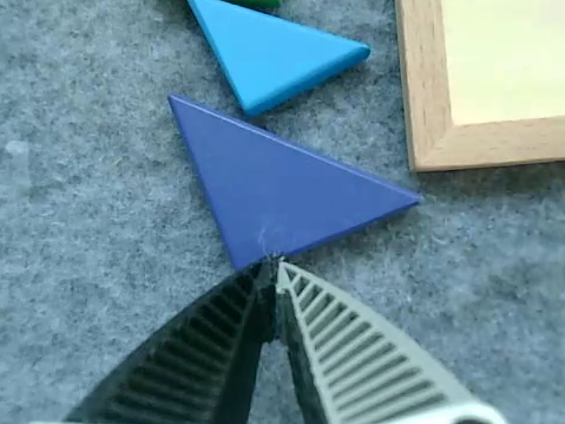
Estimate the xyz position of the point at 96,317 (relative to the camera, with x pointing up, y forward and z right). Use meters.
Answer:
(-0.026, 0.137, -0.047)

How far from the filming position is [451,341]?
12.8 cm

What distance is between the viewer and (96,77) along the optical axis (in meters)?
0.14

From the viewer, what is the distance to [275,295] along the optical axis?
0.12 m

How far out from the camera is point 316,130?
0.435 feet

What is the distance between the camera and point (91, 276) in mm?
137

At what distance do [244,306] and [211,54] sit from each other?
65 millimetres

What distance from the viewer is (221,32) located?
0.13 meters

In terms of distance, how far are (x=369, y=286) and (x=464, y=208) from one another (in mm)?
30

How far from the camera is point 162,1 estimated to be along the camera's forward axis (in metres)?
0.14

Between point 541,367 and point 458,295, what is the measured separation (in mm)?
25

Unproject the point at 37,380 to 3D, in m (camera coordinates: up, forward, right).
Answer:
(-0.042, 0.138, -0.061)

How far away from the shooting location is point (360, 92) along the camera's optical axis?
13.2cm

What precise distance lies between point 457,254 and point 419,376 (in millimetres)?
50

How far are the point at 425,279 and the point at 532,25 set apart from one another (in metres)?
0.07

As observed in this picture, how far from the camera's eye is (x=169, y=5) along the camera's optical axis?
136mm

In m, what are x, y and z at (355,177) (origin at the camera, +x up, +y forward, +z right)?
(0.008, 0.122, 0.017)

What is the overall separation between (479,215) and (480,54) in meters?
0.04
